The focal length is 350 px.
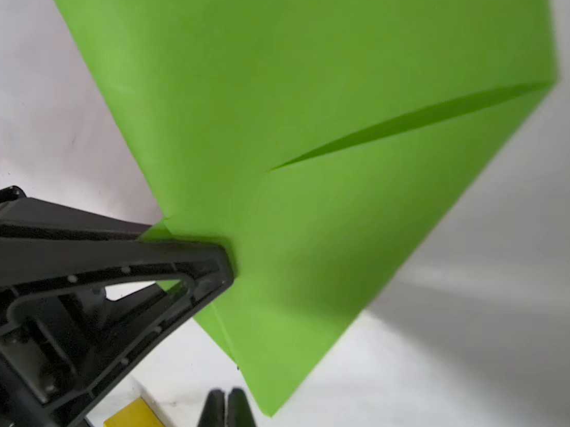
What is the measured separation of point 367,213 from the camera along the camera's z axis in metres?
0.093

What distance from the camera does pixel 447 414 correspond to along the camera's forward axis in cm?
10.1

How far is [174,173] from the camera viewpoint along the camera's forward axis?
96 millimetres

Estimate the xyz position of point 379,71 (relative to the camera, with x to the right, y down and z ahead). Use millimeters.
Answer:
(19, -28, 76)

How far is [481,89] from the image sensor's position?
0.073 m

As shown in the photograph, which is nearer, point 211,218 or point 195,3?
point 195,3

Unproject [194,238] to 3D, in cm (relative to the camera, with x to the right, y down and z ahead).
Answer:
(-2.9, 0.7, 10.7)

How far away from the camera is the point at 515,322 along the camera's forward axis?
86 mm

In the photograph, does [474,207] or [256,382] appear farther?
[256,382]

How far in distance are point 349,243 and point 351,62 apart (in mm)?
44

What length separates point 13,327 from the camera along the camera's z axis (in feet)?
0.285

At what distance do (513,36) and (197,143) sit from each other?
0.068 m

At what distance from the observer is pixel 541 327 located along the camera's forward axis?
0.083 meters

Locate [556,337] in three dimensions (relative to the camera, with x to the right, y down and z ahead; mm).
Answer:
(54, 24, 82)

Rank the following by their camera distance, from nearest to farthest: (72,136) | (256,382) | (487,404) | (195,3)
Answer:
1. (195,3)
2. (487,404)
3. (256,382)
4. (72,136)

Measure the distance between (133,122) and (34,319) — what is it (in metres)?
0.064

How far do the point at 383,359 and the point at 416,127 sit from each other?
0.211ft

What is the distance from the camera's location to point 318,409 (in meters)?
0.130

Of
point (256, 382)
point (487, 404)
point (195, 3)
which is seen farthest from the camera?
point (256, 382)

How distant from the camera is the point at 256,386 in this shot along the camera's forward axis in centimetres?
13.6

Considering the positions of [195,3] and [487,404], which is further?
[487,404]

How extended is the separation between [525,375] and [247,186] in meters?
0.076

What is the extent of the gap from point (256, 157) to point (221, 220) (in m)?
0.023
